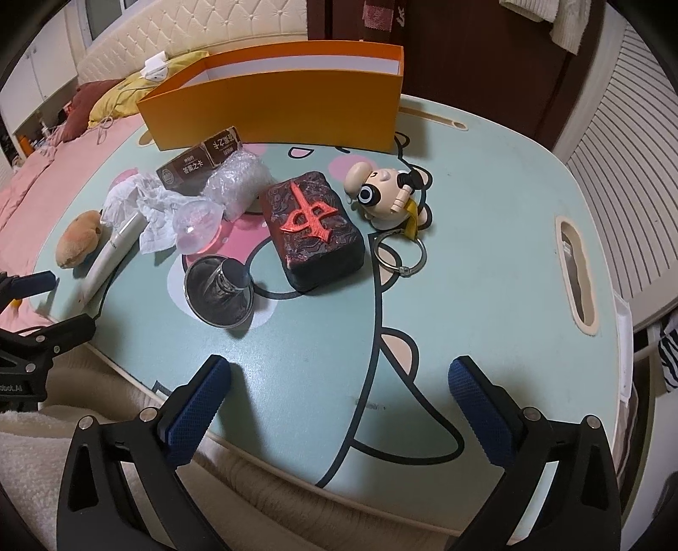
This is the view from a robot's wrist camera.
Given 0.25 metres, is the orange open box @ (275, 110) nearer the camera than that? yes
how far is it the figure keychain @ (382, 197) to the point at (164, 208) about 0.152 metres
How far away does the point at (162, 235) sit from the point where this was shot? about 0.147 metres
Depth estimate for the point at (349, 347), please. about 0.119 metres
The figure keychain @ (382, 197) nearer to the lens than the point at (164, 208)? yes
